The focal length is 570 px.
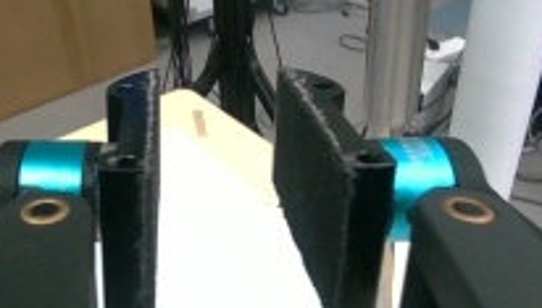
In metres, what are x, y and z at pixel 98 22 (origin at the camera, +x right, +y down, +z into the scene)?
(-0.641, -0.491, 2.040)

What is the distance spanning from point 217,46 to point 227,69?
2.95 inches

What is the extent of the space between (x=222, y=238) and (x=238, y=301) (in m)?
0.077

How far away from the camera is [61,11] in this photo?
6.292 feet

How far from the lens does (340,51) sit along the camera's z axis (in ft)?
7.793

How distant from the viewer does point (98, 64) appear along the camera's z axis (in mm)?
2126

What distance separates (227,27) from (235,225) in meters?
1.068

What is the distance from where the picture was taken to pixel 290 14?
2.669 meters

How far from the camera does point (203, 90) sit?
1585 millimetres

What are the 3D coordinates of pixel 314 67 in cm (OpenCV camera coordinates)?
(16.2, -34.0, 227.8)

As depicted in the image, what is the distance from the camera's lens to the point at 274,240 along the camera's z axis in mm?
579

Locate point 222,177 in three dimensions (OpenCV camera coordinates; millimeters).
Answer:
(-57, 26, 657)

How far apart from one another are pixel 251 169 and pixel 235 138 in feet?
0.221

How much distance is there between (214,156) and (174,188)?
0.310 feet

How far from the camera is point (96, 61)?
2114 millimetres

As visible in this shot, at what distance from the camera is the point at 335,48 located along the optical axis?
7.845ft

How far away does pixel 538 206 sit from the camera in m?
1.617
